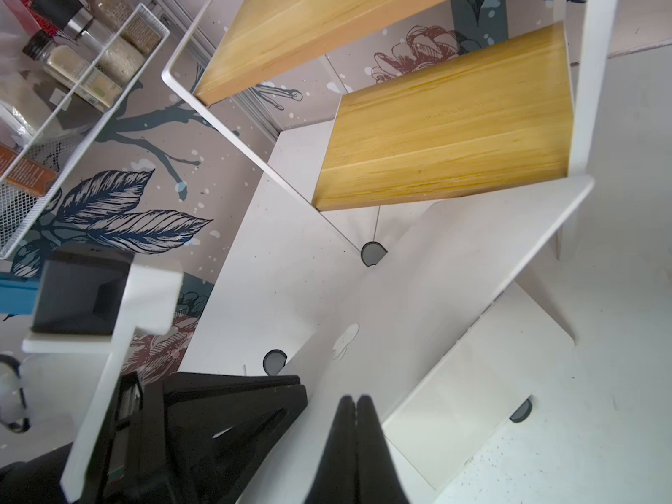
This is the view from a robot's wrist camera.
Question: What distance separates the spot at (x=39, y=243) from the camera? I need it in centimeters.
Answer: 51.2 centimeters.

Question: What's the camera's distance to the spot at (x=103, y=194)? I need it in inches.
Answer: 22.7 inches.

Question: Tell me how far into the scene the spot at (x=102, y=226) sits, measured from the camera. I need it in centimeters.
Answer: 57.8 centimeters.

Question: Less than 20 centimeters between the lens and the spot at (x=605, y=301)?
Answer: No.

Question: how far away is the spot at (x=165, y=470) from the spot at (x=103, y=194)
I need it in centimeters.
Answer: 62.4 centimeters.

